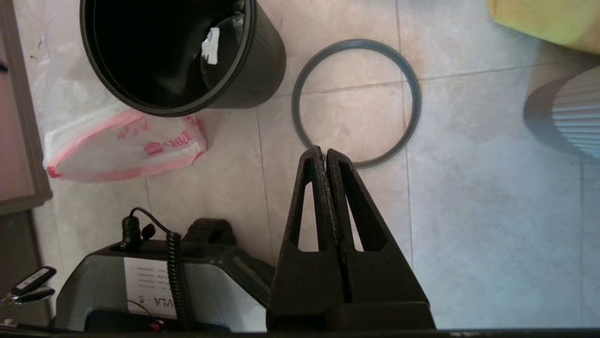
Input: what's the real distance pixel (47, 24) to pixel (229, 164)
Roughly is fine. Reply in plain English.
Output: The estimated distance from pixel (229, 164) to pixel (47, 24) is 57 cm.
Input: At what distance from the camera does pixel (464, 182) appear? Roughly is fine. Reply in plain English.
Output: From the lens, pixel (464, 182) is about 58 cm away.
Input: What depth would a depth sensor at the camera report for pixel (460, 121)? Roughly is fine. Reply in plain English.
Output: Pixel (460, 121) has a depth from the camera of 57 cm.
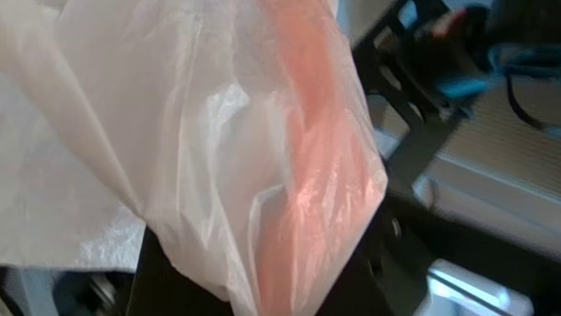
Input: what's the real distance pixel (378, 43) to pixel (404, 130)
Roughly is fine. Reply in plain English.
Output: The estimated distance from pixel (404, 130) to pixel (378, 43) is 10 cm.
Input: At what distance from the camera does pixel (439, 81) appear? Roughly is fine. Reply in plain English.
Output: From the lens, pixel (439, 81) is about 62 cm away.
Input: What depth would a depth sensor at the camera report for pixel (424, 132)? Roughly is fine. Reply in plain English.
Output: Pixel (424, 132) has a depth from the camera of 65 cm.
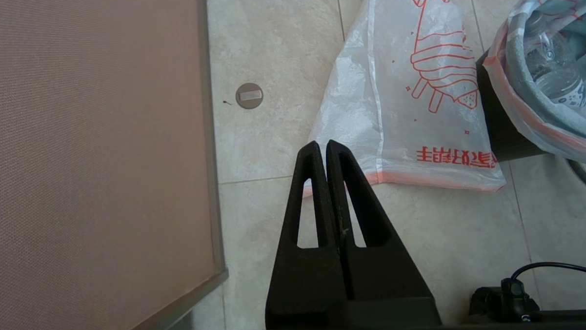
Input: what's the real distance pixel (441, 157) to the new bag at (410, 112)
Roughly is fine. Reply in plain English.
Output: The estimated distance from the new bag at (410, 112) to pixel (441, 157) is 10 cm.
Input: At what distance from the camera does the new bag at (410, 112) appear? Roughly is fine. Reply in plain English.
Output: From the lens, the new bag at (410, 112) is about 56 cm away.
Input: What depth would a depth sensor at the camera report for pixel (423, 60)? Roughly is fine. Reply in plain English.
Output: Pixel (423, 60) has a depth from the camera of 51 cm.
